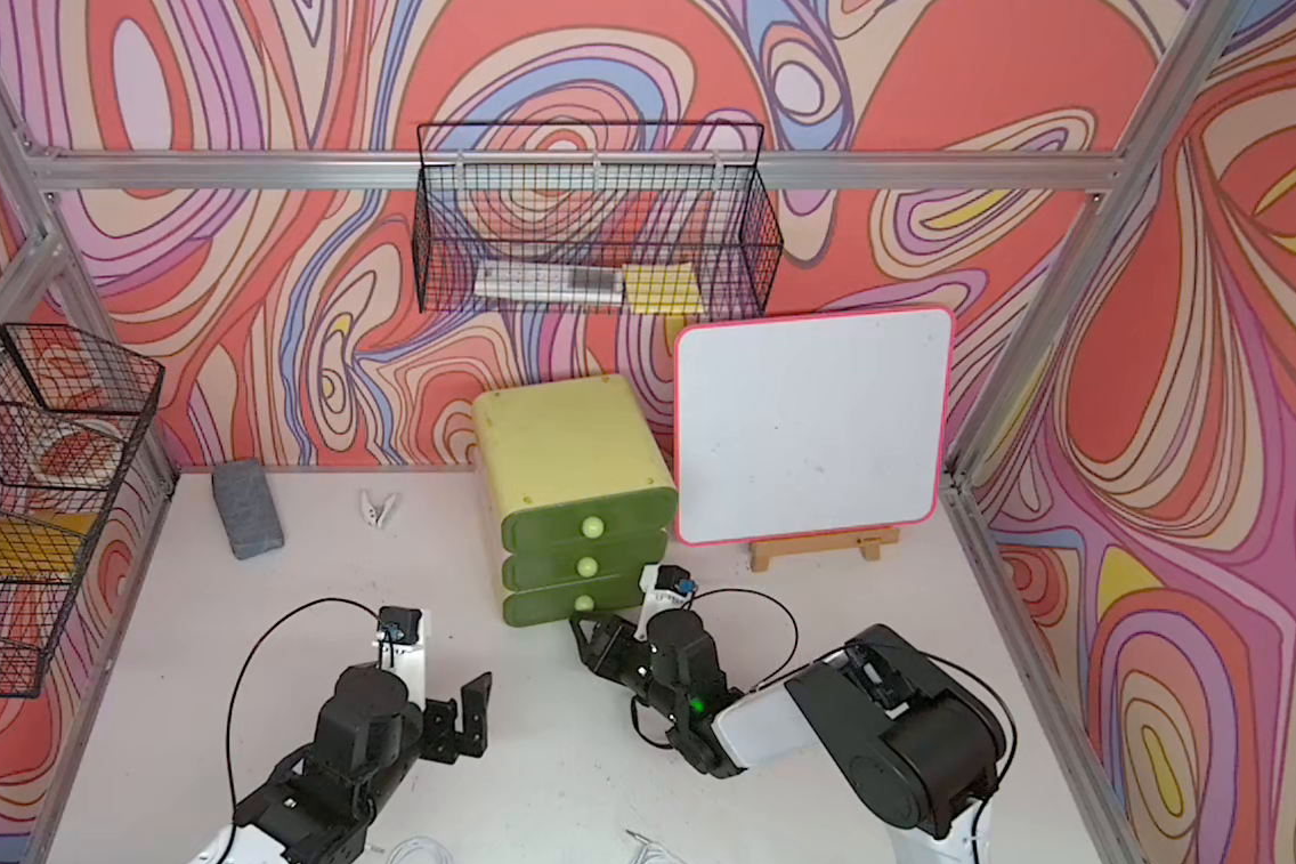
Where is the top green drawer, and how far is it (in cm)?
(599, 518), 90.5 cm
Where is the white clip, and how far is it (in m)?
(374, 514), 1.143 m
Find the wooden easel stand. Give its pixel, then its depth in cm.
(872, 543), 108.6 cm
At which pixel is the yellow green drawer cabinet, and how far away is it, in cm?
(575, 467), 93.0 cm
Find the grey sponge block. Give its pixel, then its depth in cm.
(253, 524), 114.1 cm
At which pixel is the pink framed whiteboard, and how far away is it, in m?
(807, 434), 1.034 m
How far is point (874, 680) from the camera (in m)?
0.637
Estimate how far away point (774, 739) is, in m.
0.710
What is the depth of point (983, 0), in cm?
80.6
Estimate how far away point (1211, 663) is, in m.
0.809
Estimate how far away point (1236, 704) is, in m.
0.786
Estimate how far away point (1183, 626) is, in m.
0.842
